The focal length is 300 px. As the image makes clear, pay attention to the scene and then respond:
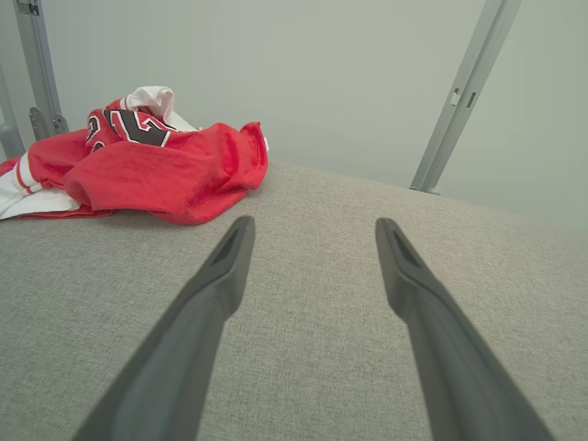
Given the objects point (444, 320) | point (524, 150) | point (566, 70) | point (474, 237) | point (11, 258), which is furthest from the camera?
point (524, 150)

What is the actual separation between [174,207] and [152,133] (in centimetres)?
8.2

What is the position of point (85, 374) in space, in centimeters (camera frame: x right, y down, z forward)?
(-13.0, 9.6, 18.8)

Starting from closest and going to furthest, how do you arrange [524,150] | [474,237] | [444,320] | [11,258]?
[444,320] < [11,258] < [474,237] < [524,150]

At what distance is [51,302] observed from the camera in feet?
0.724

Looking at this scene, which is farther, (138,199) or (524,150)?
(524,150)

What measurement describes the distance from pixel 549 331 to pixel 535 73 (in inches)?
24.94

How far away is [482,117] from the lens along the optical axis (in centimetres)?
68.4

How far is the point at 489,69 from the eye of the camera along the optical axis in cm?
62.6

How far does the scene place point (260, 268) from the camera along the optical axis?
27.3 cm

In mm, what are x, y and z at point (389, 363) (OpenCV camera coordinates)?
(70, 106, 220)

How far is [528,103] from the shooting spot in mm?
652

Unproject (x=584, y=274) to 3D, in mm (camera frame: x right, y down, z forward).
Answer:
(365, 68, 351)

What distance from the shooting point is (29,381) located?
18.0 cm

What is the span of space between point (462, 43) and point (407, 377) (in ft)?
2.246

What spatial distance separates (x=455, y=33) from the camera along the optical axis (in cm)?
59.2

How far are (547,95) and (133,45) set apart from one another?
3.152 feet

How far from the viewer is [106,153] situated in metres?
0.281

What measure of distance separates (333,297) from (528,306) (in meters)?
0.201

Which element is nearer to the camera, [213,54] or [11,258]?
[11,258]

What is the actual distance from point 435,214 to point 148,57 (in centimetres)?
71.0

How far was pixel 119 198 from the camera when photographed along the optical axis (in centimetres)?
27.3

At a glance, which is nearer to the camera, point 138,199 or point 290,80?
point 138,199
